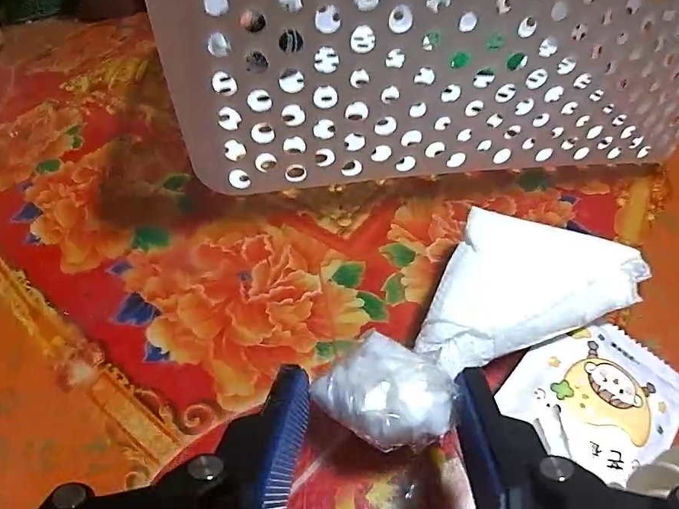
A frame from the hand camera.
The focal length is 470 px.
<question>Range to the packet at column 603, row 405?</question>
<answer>~13.9 centimetres</answer>
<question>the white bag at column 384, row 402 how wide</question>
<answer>~3.6 centimetres</answer>
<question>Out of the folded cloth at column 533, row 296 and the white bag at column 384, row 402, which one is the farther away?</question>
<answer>The folded cloth</answer>
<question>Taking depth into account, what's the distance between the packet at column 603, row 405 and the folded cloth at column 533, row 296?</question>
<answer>~4.5 centimetres</answer>
